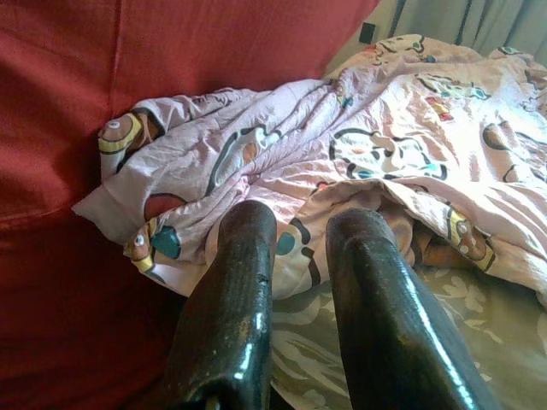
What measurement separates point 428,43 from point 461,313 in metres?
1.122

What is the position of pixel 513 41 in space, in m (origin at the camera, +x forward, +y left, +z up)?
(1.329, -0.936, 0.641)

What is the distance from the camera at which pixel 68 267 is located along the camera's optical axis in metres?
0.449

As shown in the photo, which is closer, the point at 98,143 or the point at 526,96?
the point at 98,143

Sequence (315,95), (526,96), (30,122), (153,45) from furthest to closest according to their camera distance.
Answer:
(526,96) > (315,95) > (153,45) > (30,122)

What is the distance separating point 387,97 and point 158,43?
55.6 centimetres

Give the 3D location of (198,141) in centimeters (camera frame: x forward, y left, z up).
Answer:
(47.0, 10.3, 8.7)

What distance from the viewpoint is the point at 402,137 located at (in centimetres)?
66.5

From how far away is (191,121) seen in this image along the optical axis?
486 millimetres

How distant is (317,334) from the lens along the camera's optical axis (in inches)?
16.25

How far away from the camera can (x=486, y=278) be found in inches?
16.21

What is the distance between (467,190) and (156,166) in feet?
1.279

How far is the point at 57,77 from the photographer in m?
0.317

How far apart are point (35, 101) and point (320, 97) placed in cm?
50.1

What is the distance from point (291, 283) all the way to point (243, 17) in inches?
14.14

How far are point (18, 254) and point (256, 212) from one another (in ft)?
1.358

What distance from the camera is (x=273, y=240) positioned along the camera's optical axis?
0.092 meters

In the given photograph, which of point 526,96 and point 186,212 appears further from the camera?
point 526,96

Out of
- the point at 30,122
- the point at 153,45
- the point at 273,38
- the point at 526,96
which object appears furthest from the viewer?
the point at 526,96

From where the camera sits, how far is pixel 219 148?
0.467m

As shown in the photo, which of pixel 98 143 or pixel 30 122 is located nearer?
pixel 30 122

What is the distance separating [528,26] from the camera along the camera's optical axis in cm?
128.3

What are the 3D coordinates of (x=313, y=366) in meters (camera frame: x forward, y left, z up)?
(0.441, -0.051, -0.208)
